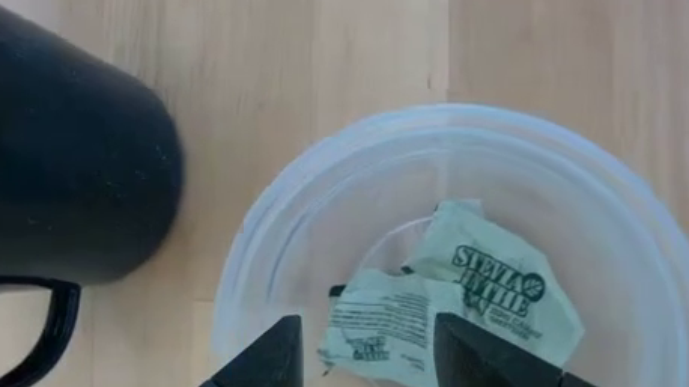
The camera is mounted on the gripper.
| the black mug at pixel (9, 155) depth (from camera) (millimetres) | 115 |
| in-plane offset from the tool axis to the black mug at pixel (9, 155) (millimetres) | 84 to the left, 36 up |
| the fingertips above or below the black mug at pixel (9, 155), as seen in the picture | below |
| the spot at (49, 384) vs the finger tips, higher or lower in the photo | lower |
